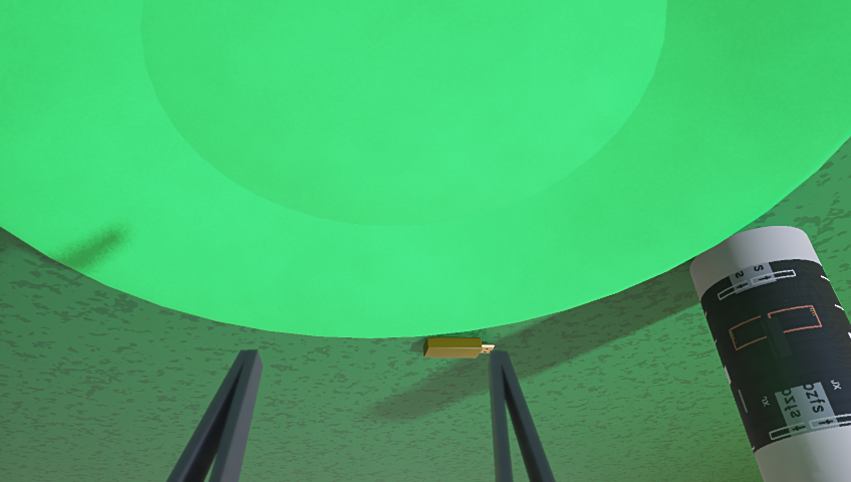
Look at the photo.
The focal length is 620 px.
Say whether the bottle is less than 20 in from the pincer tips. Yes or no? Yes
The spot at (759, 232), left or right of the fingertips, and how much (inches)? Right 5 in
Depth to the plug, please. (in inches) Approx. 12 in
